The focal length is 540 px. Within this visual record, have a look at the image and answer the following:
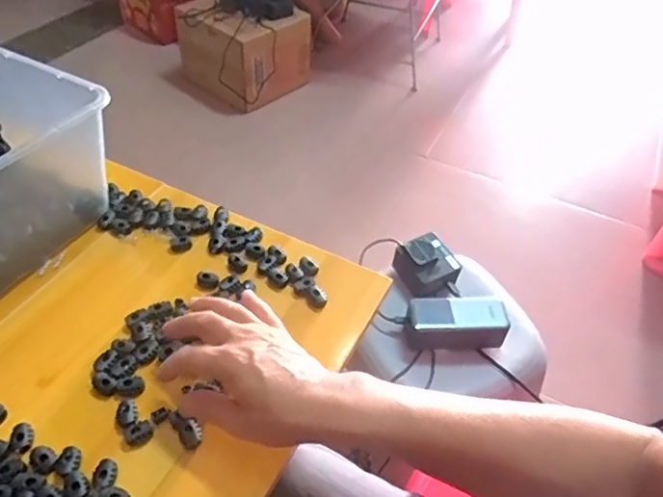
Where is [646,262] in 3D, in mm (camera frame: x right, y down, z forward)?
(751, 33, 1295)

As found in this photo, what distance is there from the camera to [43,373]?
1.543ft

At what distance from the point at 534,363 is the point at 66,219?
0.603m

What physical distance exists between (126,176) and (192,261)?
0.157 metres

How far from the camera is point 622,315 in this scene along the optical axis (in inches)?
52.85

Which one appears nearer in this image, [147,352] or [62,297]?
[147,352]

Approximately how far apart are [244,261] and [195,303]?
0.107 metres

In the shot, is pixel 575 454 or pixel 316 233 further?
pixel 316 233

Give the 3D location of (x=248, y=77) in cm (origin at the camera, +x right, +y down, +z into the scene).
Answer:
(-23.5, -48.2, 153.0)

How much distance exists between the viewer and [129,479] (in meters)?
0.411

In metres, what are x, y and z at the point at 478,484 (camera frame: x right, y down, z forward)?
(0.102, 0.164, 0.377)

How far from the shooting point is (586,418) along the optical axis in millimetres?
379

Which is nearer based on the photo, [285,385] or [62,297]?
[285,385]

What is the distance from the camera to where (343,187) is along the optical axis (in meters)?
1.489

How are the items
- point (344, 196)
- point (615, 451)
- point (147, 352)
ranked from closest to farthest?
point (615, 451)
point (147, 352)
point (344, 196)

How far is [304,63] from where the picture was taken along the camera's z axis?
163.0 centimetres

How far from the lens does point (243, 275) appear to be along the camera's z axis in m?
0.553

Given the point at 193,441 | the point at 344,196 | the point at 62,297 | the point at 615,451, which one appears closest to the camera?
the point at 615,451

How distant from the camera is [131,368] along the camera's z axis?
47.1cm

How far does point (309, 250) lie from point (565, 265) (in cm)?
99.6

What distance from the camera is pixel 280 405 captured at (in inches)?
15.20

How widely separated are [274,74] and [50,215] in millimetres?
1130

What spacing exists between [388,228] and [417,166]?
7.26 inches
